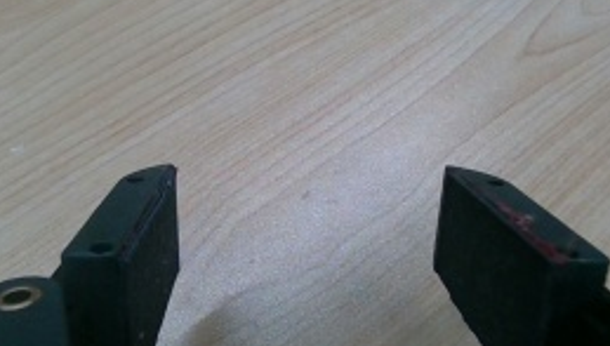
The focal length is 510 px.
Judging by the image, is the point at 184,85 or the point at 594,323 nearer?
the point at 594,323

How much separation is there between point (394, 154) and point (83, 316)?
98 millimetres

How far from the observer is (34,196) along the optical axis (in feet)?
0.450

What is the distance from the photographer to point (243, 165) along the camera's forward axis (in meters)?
0.143

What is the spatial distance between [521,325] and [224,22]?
0.143 metres

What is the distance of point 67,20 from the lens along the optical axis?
7.19 inches

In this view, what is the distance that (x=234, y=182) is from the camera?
0.459 feet

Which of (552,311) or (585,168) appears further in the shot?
(585,168)

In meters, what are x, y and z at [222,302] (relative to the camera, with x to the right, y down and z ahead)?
(-0.020, 0.031, 0.120)

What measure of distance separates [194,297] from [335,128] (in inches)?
2.49

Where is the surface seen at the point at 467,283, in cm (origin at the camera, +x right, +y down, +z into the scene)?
(2.8, 1.9, 9.1)

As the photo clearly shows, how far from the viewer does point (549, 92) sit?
0.158 metres

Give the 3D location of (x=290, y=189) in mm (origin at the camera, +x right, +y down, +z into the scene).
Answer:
(-4, 4, 139)

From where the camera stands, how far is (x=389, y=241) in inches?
5.09

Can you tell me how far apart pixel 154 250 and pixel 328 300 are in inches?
2.04

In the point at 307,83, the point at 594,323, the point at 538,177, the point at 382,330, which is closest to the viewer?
the point at 594,323

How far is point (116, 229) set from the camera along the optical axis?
7.3 cm

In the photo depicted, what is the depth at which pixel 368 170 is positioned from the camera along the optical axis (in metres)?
0.142

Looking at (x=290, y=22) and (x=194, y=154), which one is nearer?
(x=194, y=154)

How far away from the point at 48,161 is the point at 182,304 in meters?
0.063

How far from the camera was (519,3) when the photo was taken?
0.604 ft

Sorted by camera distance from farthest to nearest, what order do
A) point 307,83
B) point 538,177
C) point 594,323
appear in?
point 307,83 > point 538,177 > point 594,323

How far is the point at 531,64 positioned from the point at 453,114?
0.034 metres
